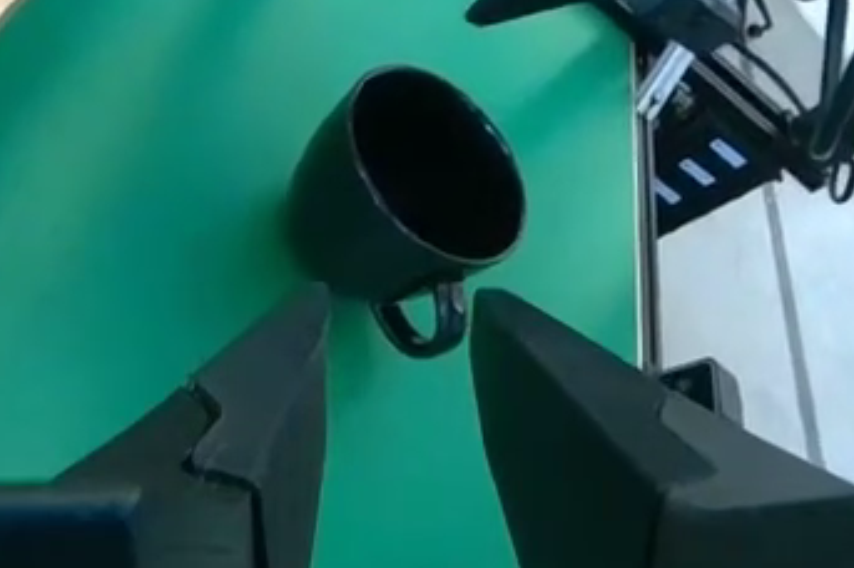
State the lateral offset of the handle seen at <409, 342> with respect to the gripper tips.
Approximately 2.9 centimetres right.
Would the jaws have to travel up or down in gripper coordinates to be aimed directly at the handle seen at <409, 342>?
The gripper should go down.
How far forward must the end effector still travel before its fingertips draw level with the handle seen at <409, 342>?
Still 26.3 centimetres.
